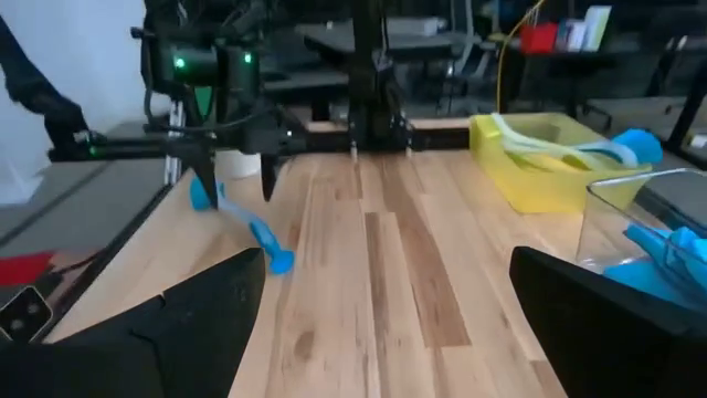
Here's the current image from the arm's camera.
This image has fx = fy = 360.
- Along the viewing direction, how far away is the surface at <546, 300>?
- The depth of the surface at <546, 300> is 4 inches.
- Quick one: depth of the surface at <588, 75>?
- The estimated depth of the surface at <588, 75> from the camera is 127 inches.
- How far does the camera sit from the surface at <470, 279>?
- The camera depth at the surface at <470, 279> is 16 inches.
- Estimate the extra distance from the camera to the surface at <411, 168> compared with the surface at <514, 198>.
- The depth of the surface at <411, 168> minus the depth of the surface at <514, 198> comes out to 5 inches.
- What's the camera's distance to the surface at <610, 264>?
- Measured from the camera, the surface at <610, 264> is 14 inches away.
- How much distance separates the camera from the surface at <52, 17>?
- The depth of the surface at <52, 17> is 92 inches.
